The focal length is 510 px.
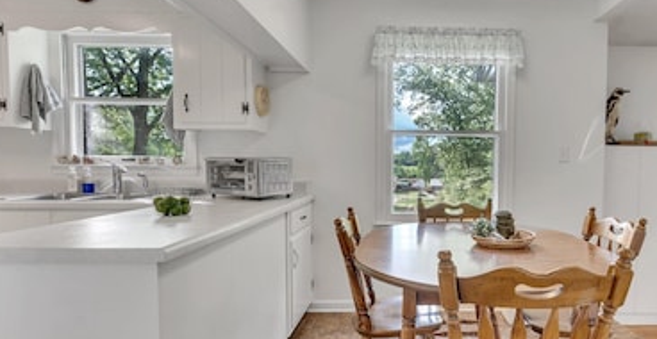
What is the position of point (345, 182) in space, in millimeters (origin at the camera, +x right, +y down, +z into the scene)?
(144, 103, 3785)

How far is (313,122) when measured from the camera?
3806 millimetres

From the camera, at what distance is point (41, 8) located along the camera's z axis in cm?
364

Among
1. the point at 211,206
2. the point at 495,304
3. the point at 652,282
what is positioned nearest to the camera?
the point at 495,304

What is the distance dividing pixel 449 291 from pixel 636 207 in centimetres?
301

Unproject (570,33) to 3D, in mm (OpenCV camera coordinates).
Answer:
(1755, -993, 3558)

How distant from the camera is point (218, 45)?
3472 mm

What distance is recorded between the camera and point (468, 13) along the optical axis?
3657 millimetres

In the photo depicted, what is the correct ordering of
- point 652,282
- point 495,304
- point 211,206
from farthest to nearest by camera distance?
point 652,282
point 211,206
point 495,304

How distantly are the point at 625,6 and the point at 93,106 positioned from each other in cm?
365

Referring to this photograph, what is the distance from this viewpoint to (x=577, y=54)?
3549 mm

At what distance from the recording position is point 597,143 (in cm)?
353

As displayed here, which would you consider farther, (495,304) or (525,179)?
(525,179)

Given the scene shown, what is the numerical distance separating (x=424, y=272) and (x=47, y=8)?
316cm

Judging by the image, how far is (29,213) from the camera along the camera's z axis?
319 centimetres

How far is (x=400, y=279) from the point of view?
149 centimetres

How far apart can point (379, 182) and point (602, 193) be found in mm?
1662

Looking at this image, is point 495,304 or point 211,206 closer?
point 495,304

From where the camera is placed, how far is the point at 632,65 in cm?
403

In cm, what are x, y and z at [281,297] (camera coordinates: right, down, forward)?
(-24, 69, 281)

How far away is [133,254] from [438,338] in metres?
2.20

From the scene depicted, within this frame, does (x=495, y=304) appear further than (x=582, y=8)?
No

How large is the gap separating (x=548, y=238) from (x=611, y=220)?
283mm
